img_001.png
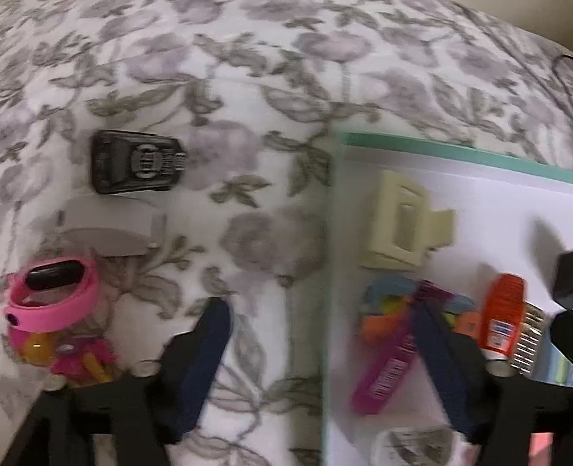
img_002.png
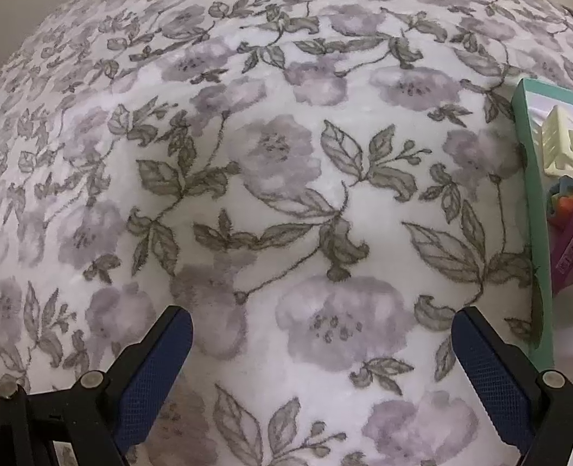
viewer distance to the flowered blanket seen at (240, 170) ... 239 millimetres
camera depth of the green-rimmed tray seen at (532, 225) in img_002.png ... 180 millimetres
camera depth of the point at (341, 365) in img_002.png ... 180 millimetres
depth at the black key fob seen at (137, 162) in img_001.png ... 155 millimetres
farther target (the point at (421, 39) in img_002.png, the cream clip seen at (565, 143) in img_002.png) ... The point at (421, 39) in img_002.png
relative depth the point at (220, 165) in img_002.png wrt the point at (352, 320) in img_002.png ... 55 millimetres
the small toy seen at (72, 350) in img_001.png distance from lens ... 151 millimetres
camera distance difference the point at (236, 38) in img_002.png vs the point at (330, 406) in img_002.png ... 129 millimetres
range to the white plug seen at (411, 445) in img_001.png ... 126 millimetres
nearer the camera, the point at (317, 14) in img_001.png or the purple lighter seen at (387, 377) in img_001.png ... The purple lighter seen at (387, 377) in img_001.png
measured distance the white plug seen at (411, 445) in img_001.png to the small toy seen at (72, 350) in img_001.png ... 182 millimetres
